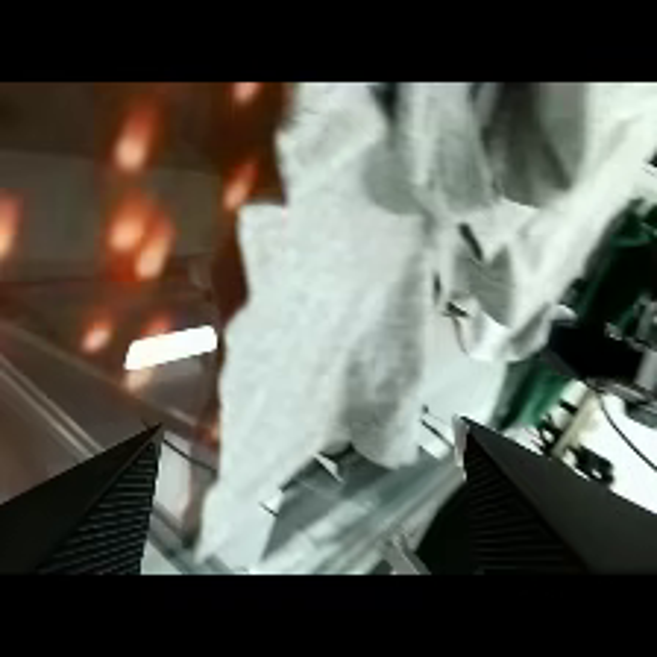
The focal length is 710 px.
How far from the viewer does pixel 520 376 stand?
87.1cm

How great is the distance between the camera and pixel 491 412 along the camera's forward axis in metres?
0.835

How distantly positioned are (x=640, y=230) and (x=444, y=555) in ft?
1.420

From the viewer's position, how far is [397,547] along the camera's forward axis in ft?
2.065

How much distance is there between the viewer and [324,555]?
0.553 meters

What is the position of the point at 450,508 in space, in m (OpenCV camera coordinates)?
(0.157, 0.184, 0.767)

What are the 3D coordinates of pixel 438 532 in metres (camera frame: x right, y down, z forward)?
(0.144, 0.210, 0.767)

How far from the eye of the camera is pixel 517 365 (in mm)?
822

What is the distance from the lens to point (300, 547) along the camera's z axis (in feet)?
1.601

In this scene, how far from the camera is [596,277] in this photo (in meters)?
0.847

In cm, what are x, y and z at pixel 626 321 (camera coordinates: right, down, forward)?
(38.4, -2.2, 84.5)

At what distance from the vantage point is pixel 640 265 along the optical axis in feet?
2.722

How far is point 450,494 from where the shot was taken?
2.519ft
